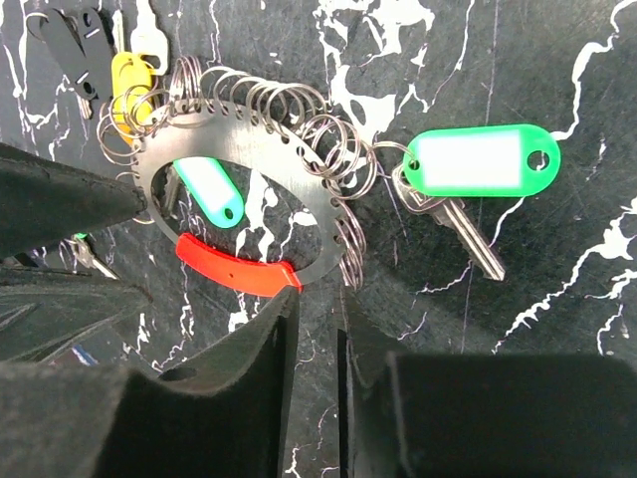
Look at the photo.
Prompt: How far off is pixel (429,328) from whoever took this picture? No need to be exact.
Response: Roughly 7 in from the viewpoint.

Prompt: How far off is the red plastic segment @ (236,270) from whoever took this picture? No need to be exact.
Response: Roughly 9 in from the viewpoint.

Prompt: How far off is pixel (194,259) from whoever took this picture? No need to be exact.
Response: Roughly 9 in from the viewpoint.

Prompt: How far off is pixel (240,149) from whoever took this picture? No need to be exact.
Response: Roughly 8 in from the viewpoint.

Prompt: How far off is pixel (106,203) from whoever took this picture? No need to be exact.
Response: Roughly 8 in from the viewpoint.

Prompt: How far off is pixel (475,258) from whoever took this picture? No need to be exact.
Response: Roughly 6 in from the viewpoint.

